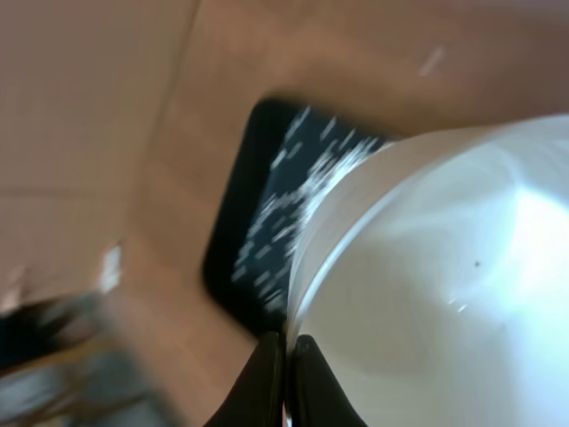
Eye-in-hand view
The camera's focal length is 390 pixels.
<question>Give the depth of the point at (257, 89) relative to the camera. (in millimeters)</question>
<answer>~341 mm.</answer>
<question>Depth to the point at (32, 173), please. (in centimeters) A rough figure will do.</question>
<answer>~35 cm.</answer>
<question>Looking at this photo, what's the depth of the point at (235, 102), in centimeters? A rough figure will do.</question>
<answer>~36 cm.</answer>
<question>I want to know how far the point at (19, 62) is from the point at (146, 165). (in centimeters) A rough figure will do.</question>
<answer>~16 cm.</answer>
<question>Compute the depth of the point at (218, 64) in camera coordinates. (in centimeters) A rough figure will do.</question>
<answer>~37 cm.</answer>
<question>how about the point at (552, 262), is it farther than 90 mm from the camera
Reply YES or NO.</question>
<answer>YES.</answer>
